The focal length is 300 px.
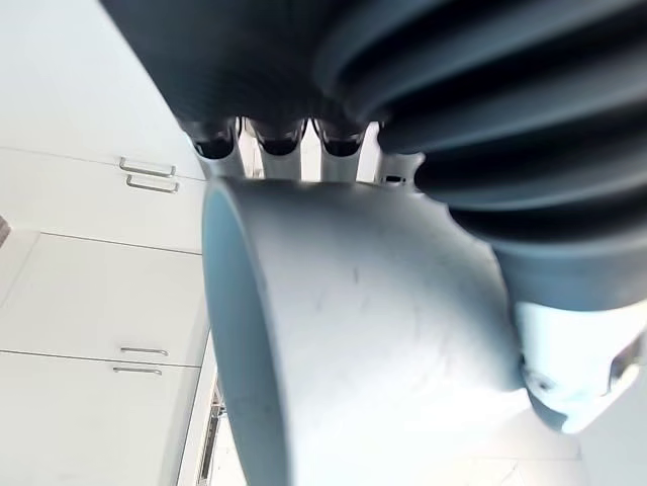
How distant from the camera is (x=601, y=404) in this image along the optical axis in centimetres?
6.9

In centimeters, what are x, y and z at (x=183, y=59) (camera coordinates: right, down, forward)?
(-3.0, -3.8, 6.1)

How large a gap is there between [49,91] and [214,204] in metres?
0.793

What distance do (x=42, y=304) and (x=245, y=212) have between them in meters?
1.115

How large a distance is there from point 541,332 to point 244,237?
66 mm

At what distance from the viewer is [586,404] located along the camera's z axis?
7.0 centimetres

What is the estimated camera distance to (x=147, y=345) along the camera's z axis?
0.855 meters

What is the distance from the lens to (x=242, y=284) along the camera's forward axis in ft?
0.425

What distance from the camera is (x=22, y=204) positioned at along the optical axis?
3.122 feet

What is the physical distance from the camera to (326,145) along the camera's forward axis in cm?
12.3

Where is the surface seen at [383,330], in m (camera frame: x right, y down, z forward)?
(0.011, 0.017, 0.067)

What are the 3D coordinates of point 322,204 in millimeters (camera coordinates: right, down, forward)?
(-3, -12, 80)

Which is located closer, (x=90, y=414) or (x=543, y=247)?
(x=543, y=247)

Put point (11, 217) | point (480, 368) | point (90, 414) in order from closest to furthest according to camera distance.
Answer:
point (480, 368) < point (90, 414) < point (11, 217)

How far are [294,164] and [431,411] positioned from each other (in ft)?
0.348

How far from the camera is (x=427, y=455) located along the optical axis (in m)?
0.070

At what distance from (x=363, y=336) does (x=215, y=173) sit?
0.093 meters

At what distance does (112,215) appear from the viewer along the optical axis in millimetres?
990

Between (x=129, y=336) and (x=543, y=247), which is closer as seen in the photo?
(x=543, y=247)

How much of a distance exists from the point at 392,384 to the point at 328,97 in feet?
0.220

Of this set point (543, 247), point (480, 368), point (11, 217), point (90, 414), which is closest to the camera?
point (543, 247)

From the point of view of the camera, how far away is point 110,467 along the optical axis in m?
0.694

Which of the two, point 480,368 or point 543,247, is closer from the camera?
point 543,247
